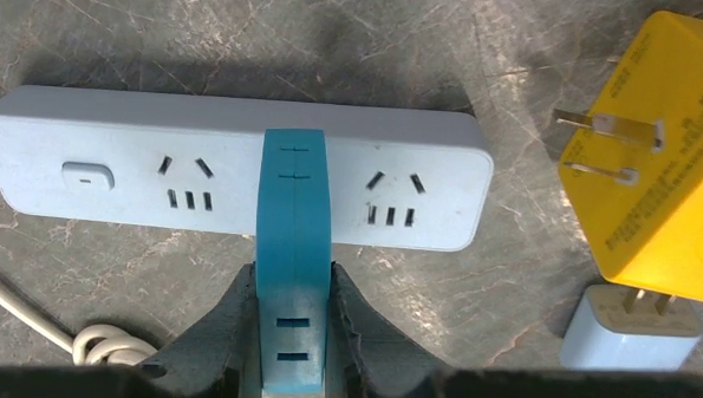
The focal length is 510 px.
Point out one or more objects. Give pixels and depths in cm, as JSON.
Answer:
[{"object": "flat blue plastic plug", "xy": [292, 214], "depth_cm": 11.2}, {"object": "pale-blue power strip", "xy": [122, 174], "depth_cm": 17.0}]

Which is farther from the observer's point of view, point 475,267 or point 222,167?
point 475,267

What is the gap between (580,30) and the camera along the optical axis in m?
0.164

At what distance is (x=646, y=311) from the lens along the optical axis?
0.220 metres

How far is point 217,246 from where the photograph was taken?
8.98 inches

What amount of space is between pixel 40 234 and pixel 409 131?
0.181 meters

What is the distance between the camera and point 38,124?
0.519 feet

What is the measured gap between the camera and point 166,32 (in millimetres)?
166

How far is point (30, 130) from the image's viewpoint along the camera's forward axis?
0.525 feet

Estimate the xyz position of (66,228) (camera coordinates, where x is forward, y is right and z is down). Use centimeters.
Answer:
(22.5, -13.3, 1.4)

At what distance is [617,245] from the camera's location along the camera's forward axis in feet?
0.488

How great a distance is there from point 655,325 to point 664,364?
0.021 m

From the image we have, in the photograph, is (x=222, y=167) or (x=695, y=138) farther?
(x=222, y=167)

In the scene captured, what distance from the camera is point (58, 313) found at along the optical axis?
10.48 inches

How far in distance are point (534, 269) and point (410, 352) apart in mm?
161

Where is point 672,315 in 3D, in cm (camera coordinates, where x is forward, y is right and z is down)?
(21.8, 13.0, 4.8)

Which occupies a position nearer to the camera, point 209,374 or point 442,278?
point 209,374

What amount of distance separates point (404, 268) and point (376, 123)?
8.5 cm
